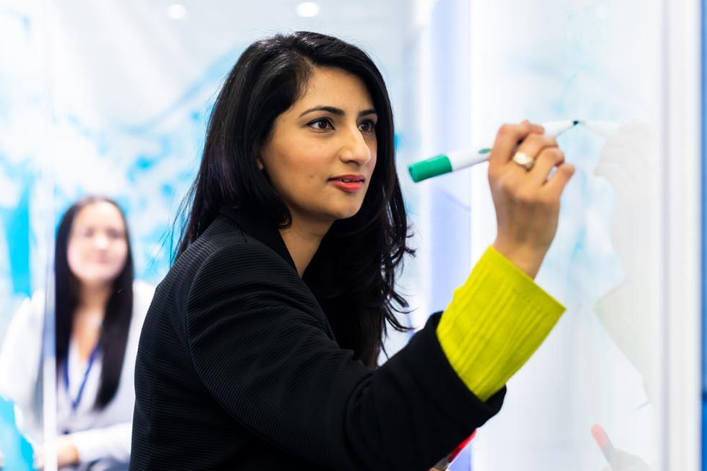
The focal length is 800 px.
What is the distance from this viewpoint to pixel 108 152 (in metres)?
2.51

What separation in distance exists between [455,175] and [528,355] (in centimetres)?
113

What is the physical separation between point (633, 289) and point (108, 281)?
2015 millimetres

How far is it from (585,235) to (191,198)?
0.53m

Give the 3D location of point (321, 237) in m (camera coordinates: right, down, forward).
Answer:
(-0.04, 0.00, 1.01)

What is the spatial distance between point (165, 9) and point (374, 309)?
1.69 metres

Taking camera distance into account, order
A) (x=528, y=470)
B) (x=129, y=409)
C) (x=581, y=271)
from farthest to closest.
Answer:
(x=129, y=409) → (x=528, y=470) → (x=581, y=271)

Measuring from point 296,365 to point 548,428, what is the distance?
1.69 ft

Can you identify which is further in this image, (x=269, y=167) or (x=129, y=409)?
(x=129, y=409)

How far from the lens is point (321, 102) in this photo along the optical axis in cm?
93

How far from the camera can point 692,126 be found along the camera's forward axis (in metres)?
0.61

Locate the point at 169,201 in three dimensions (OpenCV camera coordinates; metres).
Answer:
(-0.59, -0.11, 2.55)

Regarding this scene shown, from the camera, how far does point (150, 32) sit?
8.16 feet

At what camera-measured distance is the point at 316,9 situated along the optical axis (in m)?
2.59

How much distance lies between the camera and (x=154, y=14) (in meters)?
2.49

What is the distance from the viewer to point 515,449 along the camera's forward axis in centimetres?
129

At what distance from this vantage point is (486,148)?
0.74 meters

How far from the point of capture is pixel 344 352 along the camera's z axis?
0.69m

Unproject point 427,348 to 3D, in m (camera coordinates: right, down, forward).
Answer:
(0.06, 0.09, 0.64)

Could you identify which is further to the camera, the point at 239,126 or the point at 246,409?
the point at 239,126

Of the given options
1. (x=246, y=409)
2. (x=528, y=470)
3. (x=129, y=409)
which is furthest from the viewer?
(x=129, y=409)

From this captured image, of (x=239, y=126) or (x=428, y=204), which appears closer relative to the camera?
(x=239, y=126)

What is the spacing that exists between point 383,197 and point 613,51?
44 cm
